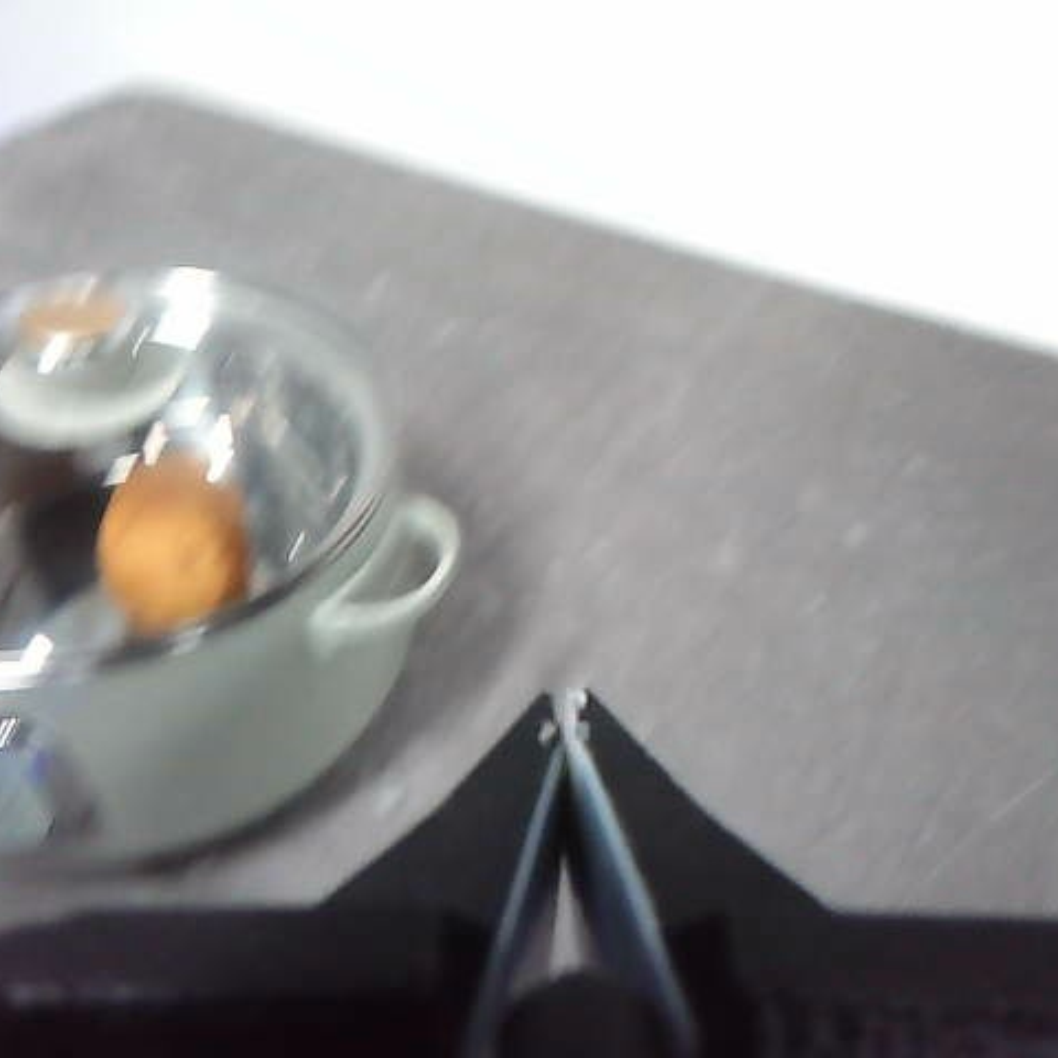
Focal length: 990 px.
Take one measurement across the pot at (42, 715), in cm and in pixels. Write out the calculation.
Physical size ≈ 26.7 cm
Edge pixels: (147, 272), (159, 849)
Apparent size = √((159 - 147)² + (849 - 272)²) = 577 px
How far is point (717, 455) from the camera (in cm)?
64.7
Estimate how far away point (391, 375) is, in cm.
68.9
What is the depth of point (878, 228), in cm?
77.4
